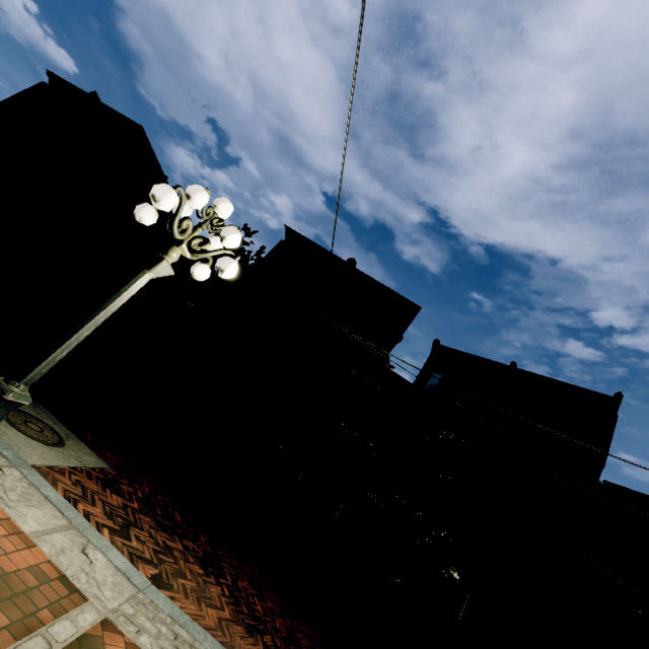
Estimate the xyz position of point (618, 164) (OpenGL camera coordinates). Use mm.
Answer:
(70453, 38329, -77875)

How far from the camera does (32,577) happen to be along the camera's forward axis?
100 inches

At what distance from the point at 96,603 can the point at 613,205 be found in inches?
4273

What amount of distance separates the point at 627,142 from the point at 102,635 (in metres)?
114

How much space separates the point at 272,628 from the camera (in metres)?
4.86

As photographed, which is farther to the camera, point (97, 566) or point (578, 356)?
point (578, 356)

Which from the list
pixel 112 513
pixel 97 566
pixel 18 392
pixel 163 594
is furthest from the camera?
pixel 112 513

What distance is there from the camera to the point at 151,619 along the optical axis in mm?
3000

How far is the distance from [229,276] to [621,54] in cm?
11859

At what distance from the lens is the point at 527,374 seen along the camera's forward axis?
1947cm

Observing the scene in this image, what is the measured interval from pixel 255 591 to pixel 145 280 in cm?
553

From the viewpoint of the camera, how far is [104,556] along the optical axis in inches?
131

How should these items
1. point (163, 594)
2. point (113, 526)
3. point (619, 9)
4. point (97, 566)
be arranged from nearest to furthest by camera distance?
point (97, 566) < point (163, 594) < point (113, 526) < point (619, 9)

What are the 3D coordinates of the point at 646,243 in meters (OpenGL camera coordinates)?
(73.92, 18.51, -74.50)

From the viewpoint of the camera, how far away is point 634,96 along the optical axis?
75750 millimetres

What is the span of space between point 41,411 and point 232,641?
5189mm

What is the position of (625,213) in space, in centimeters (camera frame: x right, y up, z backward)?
(7129, 2633, -7694)

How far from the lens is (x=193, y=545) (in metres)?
5.51

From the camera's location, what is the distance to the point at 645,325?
7256 cm

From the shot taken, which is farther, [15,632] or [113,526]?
[113,526]

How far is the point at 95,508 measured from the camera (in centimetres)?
437

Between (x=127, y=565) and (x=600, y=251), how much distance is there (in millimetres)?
104209

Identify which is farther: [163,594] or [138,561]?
[138,561]
